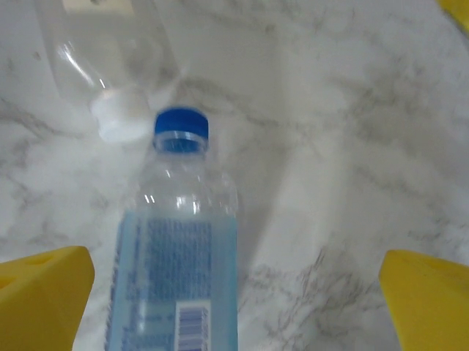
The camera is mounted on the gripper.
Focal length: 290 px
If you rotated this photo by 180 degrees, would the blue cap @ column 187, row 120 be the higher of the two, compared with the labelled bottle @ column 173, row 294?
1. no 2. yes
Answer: 1.
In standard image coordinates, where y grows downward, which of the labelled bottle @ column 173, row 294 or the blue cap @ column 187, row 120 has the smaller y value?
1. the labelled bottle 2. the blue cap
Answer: 2.
